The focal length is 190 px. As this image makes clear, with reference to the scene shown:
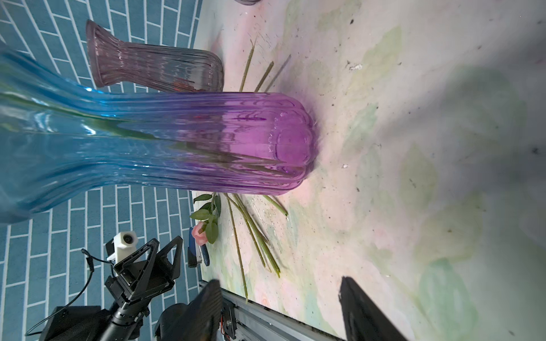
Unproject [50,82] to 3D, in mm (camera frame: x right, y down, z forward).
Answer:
(-150, -59, 127)

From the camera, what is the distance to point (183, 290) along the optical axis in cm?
74.3

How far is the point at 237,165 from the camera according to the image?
0.566 feet

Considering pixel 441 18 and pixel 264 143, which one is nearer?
pixel 441 18

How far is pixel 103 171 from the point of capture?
5.64 inches

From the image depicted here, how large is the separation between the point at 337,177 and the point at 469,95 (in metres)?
0.10

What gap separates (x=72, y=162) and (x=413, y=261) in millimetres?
248

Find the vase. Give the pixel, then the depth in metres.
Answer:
(177, 141), 0.155 metres

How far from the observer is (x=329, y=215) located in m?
0.20

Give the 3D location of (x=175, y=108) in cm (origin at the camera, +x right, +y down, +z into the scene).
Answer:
(-8.4, -5.3, 15.8)

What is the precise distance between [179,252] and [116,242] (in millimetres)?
120

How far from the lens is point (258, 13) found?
0.29 meters

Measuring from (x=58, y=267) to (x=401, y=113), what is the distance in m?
0.94

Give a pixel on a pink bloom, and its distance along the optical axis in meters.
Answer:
[202, 237], 0.524 meters

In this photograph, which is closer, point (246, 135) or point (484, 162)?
point (484, 162)

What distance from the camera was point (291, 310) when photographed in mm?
263

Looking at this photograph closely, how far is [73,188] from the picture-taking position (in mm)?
137

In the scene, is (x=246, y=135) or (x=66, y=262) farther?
(x=66, y=262)

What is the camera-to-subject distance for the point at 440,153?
122 mm
